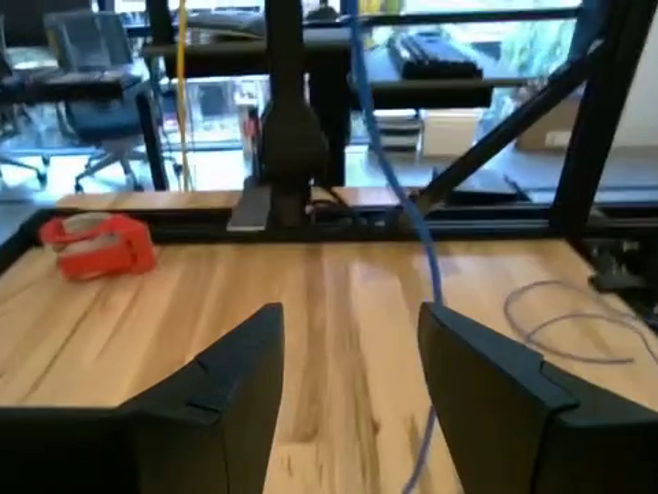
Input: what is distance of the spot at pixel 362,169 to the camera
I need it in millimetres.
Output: 2887 mm
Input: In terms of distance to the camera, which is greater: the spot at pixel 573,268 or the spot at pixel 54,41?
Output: the spot at pixel 54,41
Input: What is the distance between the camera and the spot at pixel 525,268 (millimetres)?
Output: 539 mm
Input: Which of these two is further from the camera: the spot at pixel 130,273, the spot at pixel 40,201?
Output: the spot at pixel 40,201
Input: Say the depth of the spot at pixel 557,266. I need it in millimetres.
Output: 542 mm
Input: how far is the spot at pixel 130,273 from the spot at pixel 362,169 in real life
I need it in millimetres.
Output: 2460 mm
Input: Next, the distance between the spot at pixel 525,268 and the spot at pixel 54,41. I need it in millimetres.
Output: 1982 mm
